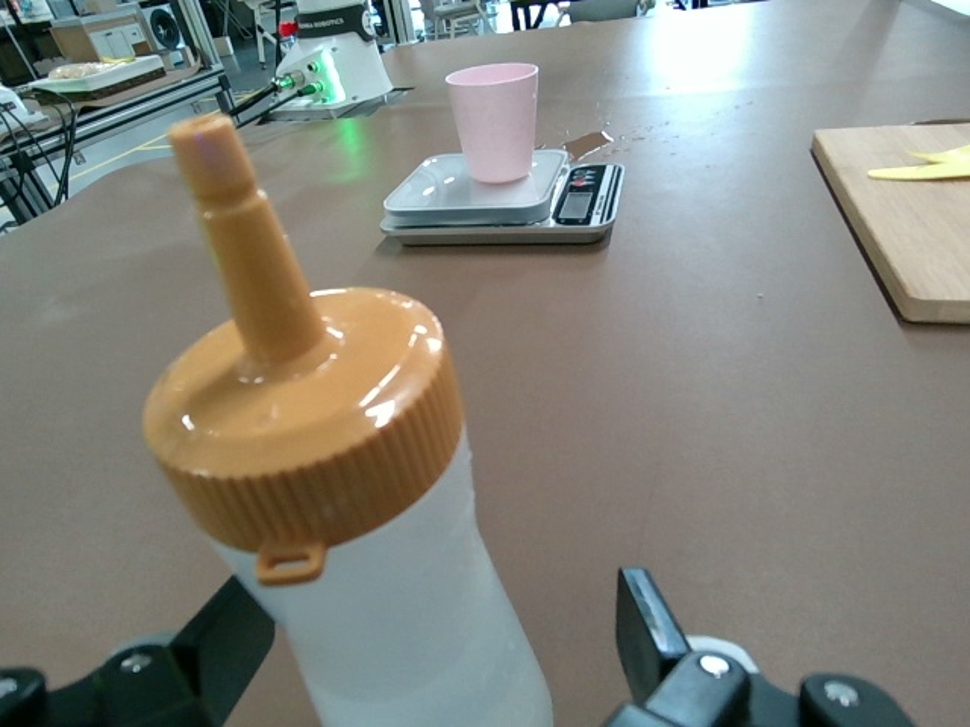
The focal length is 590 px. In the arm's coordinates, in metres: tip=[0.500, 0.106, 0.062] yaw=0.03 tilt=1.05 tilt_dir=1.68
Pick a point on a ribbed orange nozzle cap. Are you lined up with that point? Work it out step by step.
Ribbed orange nozzle cap: pixel (308, 420)
Spot straight below the gripper: (450, 579)
Offset right in the picture ≈ -0.002 m
Offset up in the picture ≈ -0.033 m, after correcting for the viewing angle (in raw pixels, the point is above the landing spot)
Picture right, in the arm's axes = (cos(yaw), sin(yaw)) = (cos(0.03), sin(0.03)) = (1.000, 0.030)
Picture up, in the arm's axes = (-sin(yaw), cos(yaw)) = (-0.030, 1.000)
Move = offset right * picture right + offset up * picture up = -0.002 * (1.000, 0.030) + (-0.033) * (-0.030, 1.000) = (-0.001, -0.033) m
New position = tip + move = (0.500, 0.106) + (-0.001, -0.033) = (0.499, 0.073) m
Length of the move = sqrt((-0.001)^2 + (-0.033)^2) = 0.033 m
Lined up (within 0.02 m)? 0.033 >= 0.02, so no
